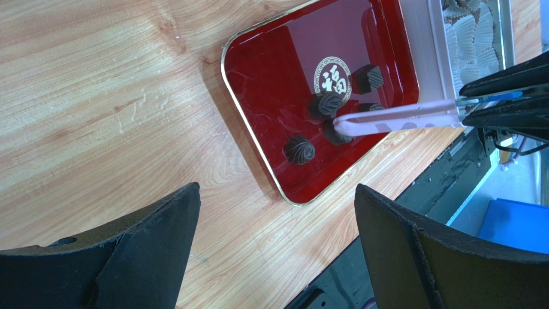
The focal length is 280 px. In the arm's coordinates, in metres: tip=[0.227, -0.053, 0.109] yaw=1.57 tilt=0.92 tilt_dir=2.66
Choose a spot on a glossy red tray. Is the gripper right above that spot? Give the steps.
Glossy red tray: pixel (344, 33)
Going straight down, the gripper lands at: (213, 169)
Error right in the image ≈ 0.145 m
Error up in the image ≈ 0.139 m
Image right, in the arm's axes = (cos(yaw), sin(yaw)) = (cos(1.57), sin(1.57)) = (0.001, 1.000)
Image up, in the arm's axes = (-sin(yaw), cos(yaw)) = (-1.000, 0.001)
Move = error right × image right + error up × image up = 0.145 × (0.001, 1.000) + 0.139 × (-1.000, 0.001) = (-0.139, 0.145) m
Target = tip + move = (0.227, -0.053) + (-0.139, 0.145) = (0.088, 0.092) m
Distance to move = √((-0.139)² + 0.145²) = 0.201 m
Lined up (within 0.02 m)? 0.201 ≥ 0.02, so no
